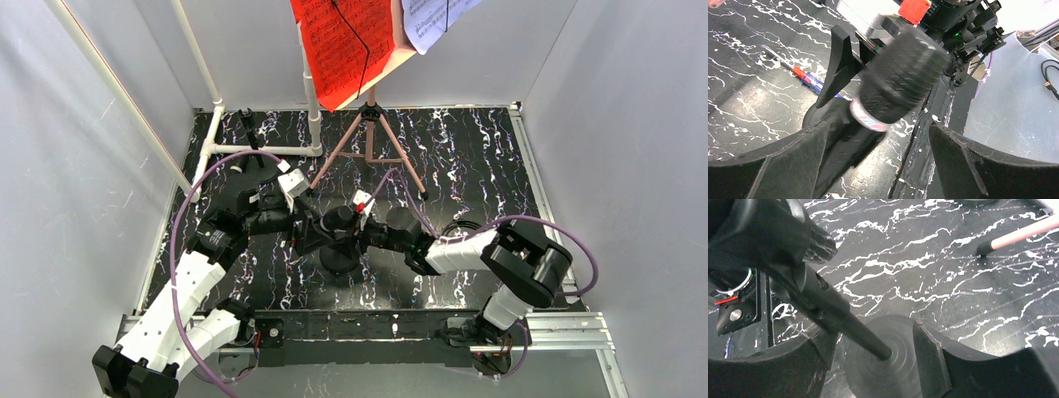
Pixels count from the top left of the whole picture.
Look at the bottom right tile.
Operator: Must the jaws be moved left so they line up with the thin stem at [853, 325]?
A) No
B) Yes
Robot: B) Yes
